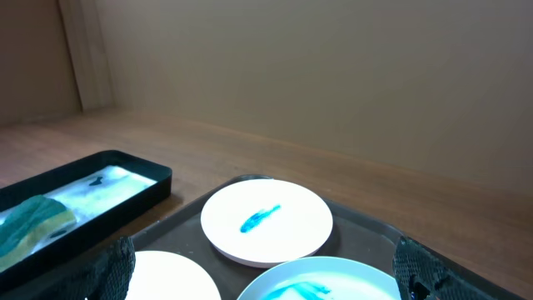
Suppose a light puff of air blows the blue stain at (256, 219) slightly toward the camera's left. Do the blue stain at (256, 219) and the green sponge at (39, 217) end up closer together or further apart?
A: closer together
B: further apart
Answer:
A: closer together
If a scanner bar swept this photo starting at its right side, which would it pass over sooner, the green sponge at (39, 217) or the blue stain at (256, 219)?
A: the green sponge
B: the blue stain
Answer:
B: the blue stain
